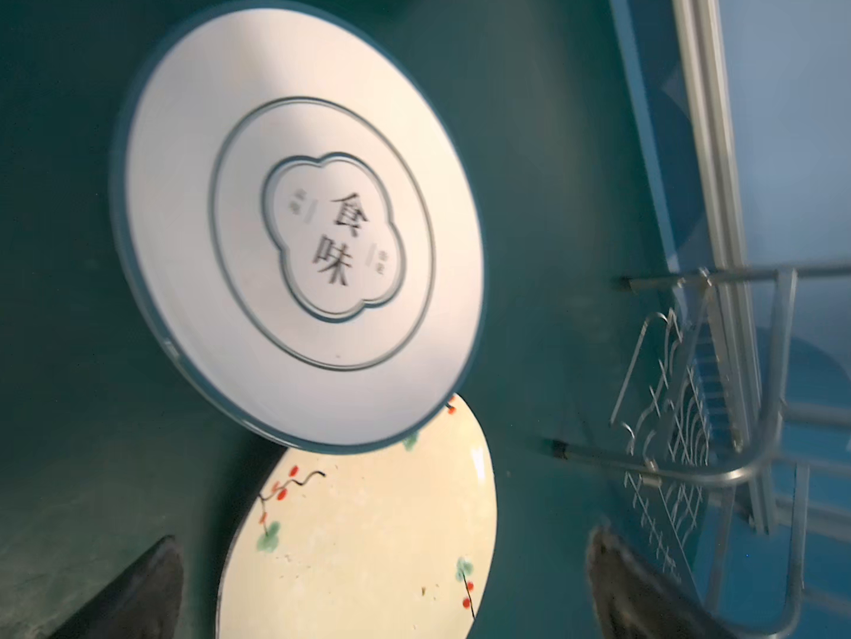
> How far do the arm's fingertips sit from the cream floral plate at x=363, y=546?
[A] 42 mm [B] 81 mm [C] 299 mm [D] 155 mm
D
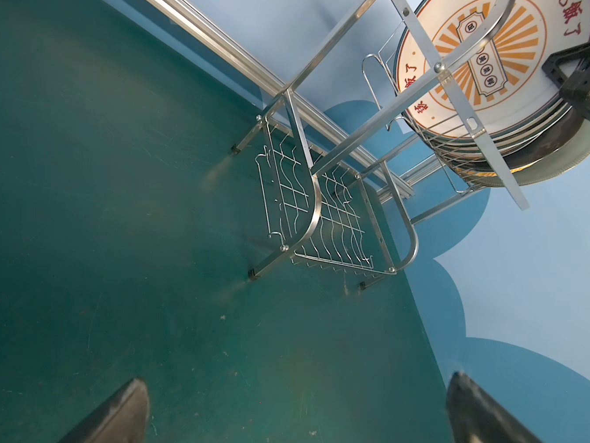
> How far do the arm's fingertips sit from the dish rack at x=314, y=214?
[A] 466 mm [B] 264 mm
B
